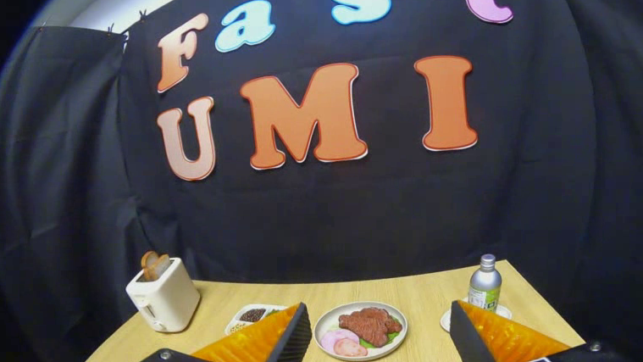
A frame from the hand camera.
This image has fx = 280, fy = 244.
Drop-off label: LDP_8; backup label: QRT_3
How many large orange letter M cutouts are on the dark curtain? There is one letter M.
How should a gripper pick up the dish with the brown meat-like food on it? Grip it by the rim and keep it level so the food doesn't slide off.
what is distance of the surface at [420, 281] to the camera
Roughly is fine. 65 centimeters from the camera.
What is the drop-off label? LDP_8
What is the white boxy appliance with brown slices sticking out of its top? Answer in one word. Toaster
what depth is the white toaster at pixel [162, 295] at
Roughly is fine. About 55 centimeters from the camera.
